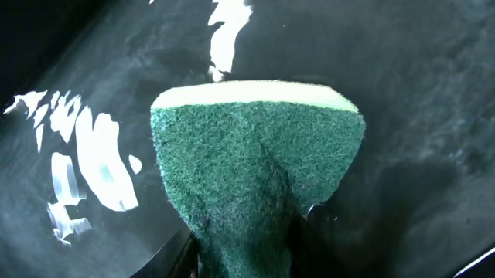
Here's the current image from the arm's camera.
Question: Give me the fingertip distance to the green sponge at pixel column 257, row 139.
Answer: 0.045 m

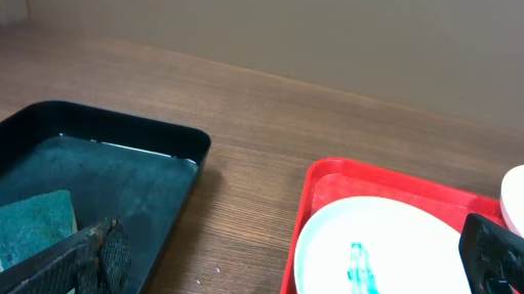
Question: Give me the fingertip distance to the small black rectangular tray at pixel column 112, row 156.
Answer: 0.312 m

